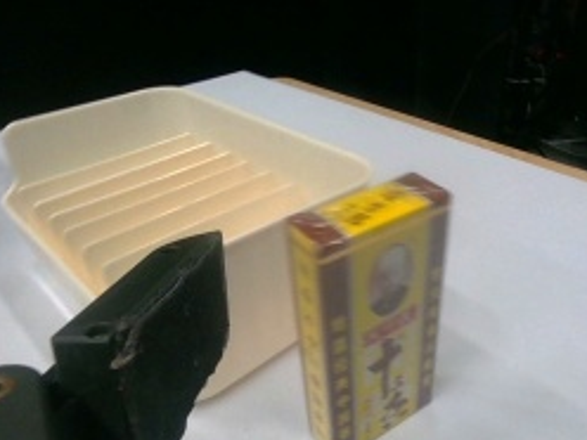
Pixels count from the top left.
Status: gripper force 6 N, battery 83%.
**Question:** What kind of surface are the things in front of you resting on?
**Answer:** They are resting on a flat, pale white tabletop.

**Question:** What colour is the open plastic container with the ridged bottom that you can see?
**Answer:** Cream or off-white

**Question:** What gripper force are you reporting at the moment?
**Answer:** My gripper force is reported as 6 N.

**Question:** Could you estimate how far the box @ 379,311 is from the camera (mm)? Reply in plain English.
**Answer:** From where the picture was taken, the box @ 379,311 is about 195 millimetres away.

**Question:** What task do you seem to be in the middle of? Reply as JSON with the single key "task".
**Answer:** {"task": "possibly picking up the small packaged carton and placing it in the plastic bin"}

